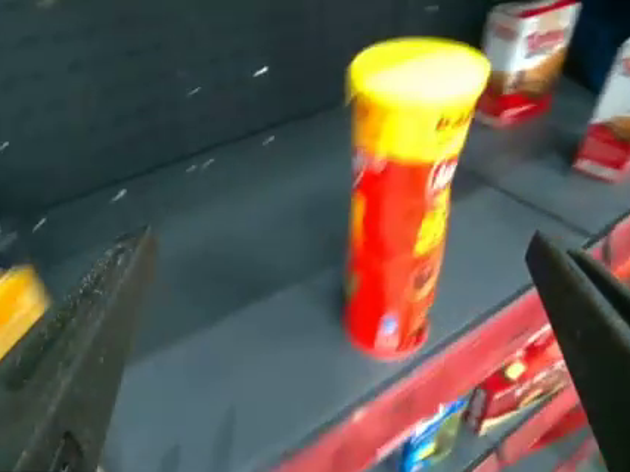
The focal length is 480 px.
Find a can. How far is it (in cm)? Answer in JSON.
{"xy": [416, 80], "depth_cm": 23.7}
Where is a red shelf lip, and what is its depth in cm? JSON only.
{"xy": [325, 465], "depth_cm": 31.3}
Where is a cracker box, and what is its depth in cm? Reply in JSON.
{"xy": [528, 34], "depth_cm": 55.7}
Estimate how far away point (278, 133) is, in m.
0.529
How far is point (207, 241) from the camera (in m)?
0.467
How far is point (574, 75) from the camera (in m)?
0.710
